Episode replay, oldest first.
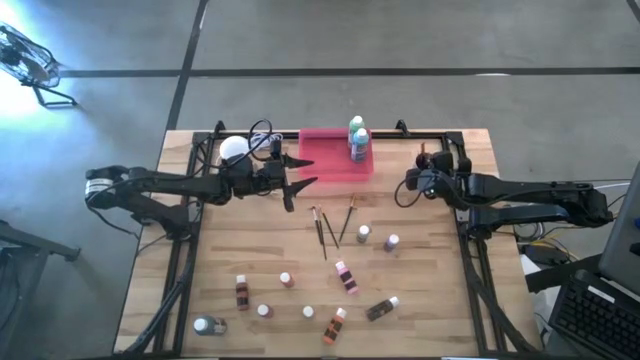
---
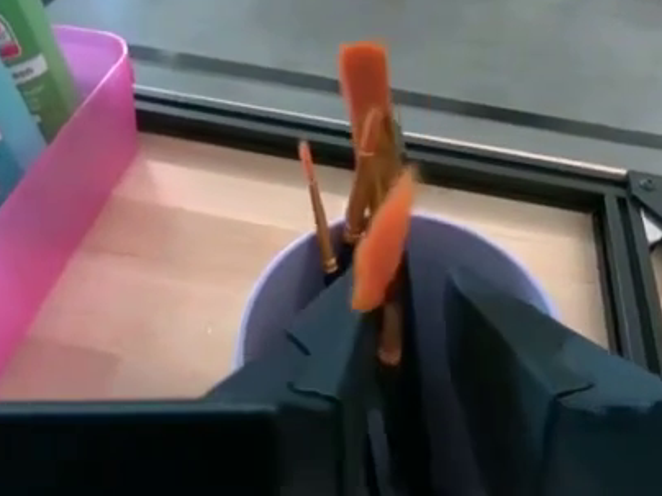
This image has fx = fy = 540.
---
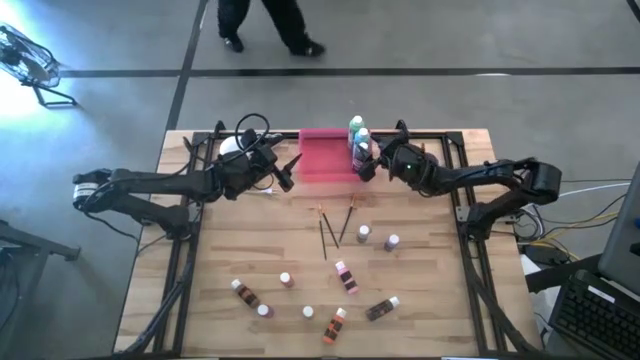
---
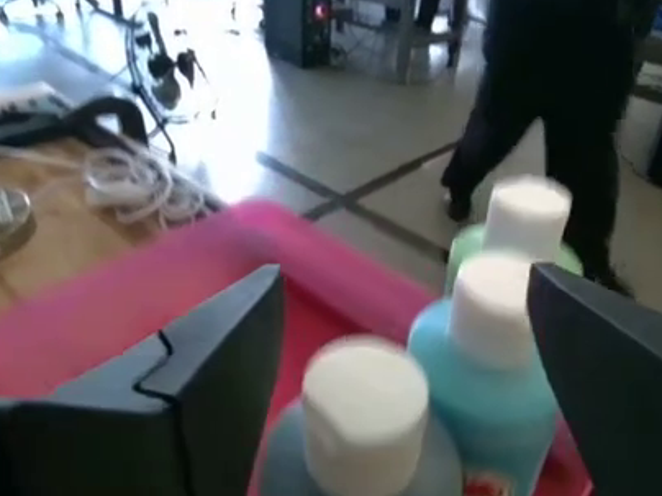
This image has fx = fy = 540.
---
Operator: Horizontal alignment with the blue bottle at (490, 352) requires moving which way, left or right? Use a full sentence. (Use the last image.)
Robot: With respect to the fingers, the blue bottle at (490, 352) is located on the right.
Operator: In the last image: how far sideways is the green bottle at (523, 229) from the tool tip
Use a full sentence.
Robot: To be in line with the green bottle at (523, 229), the fingertips should slide 4.1 cm right.
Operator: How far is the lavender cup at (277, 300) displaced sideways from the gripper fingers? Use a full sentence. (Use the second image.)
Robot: To line the gripper up with the lavender cup at (277, 300), it needs to move 3.3 cm left.
